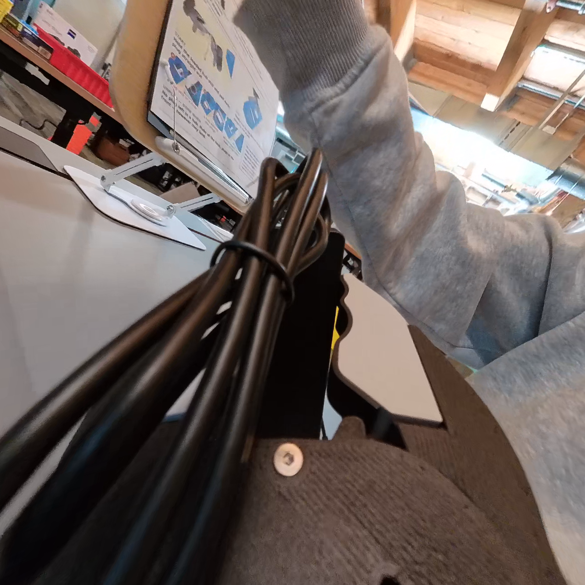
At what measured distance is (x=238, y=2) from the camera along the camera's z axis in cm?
40.4

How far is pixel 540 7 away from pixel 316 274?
9.751 feet

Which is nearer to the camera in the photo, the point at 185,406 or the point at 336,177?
the point at 185,406

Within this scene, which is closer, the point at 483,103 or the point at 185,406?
the point at 185,406

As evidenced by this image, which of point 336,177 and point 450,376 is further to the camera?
point 336,177

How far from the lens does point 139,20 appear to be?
0.28 m

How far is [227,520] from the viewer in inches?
1.67

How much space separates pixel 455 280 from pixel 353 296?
22.1cm

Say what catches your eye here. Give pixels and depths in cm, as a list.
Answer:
- hub (300, 342): 11.8 cm
- tilted document stand (202, 82): 36.2 cm

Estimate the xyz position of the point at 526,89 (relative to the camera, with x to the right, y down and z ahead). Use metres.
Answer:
(2.326, -2.014, 2.438)

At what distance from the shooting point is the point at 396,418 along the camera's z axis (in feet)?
0.20

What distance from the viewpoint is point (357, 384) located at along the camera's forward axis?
2.73 inches

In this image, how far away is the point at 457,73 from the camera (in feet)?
9.27

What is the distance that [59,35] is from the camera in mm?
1382

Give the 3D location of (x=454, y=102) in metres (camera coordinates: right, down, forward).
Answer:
(1.565, -1.836, 2.372)

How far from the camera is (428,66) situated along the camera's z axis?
296.0 centimetres

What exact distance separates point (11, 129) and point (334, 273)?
58.3cm

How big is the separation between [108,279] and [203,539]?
27.2cm
